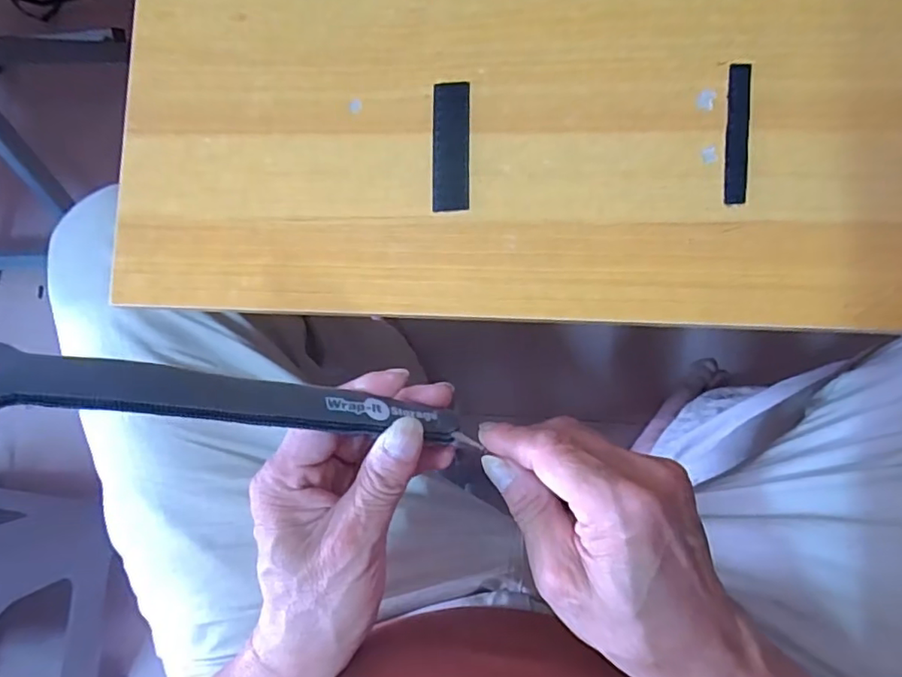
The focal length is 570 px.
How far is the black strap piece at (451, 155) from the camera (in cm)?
30.0
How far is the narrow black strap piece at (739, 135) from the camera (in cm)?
28.1
